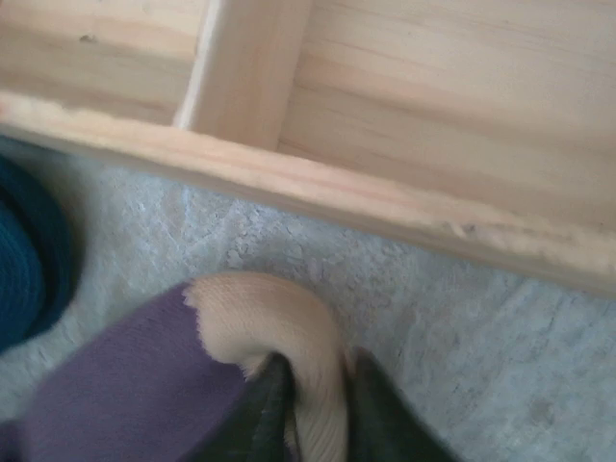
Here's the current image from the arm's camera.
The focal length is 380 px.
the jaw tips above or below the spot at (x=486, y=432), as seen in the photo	above
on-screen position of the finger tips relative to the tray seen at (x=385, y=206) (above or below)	below
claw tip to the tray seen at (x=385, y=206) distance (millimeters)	56
